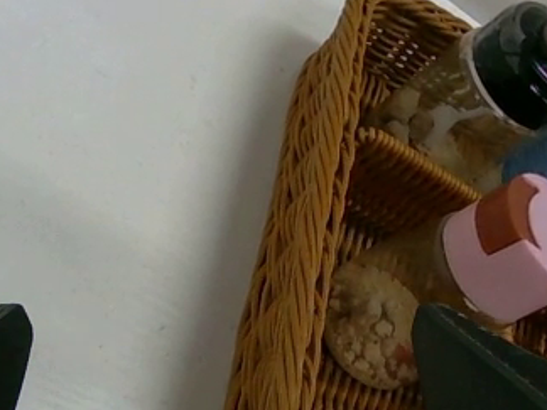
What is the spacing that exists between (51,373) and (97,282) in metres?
0.042

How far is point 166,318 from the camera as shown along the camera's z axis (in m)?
0.272

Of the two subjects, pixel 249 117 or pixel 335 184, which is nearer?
pixel 335 184

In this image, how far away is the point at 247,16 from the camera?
1.299 feet

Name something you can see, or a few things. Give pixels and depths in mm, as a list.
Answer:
- pink cap (519, 238): 229 mm

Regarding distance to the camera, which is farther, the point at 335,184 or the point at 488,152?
the point at 488,152

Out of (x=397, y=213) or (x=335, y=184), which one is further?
(x=397, y=213)

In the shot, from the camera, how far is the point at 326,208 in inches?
10.32

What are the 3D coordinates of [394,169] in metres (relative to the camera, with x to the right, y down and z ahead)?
(0.056, -0.016, 0.314)

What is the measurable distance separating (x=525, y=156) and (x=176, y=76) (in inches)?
7.20

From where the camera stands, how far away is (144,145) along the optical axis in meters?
0.309

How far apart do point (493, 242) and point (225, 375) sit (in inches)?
4.74

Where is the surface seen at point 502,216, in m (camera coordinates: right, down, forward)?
(0.080, 0.004, 0.235)

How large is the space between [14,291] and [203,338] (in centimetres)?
8.0

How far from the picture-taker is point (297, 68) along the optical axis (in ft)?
1.302

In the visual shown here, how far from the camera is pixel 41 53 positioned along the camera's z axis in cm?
30.4

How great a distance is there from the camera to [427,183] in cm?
31.8

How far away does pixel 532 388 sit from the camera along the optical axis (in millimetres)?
92
